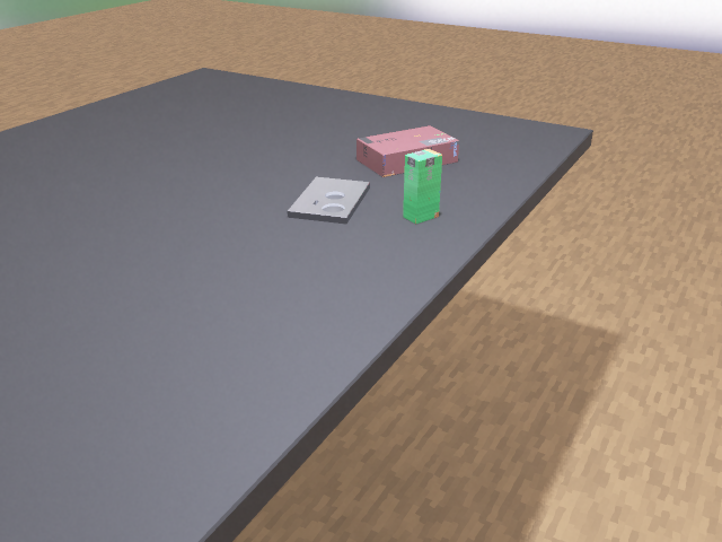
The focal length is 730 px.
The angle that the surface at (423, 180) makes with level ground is 90°.
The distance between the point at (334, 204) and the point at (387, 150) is 14.7 cm.
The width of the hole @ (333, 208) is 2.8 cm.
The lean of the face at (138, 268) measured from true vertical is 90°.
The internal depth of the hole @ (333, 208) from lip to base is 0.3 cm.
